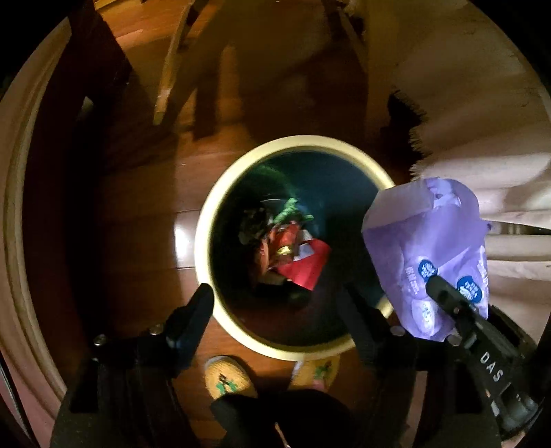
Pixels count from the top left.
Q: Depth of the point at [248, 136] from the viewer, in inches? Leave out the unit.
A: 17.1
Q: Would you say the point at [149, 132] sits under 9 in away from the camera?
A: No.
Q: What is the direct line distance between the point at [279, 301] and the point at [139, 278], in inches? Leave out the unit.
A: 12.4
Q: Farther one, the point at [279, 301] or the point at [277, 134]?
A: point at [277, 134]
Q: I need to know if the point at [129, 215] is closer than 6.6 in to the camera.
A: No.
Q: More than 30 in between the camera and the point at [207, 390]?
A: No.
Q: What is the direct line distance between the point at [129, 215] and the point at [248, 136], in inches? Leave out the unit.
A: 12.7
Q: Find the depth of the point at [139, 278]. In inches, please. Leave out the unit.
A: 15.7
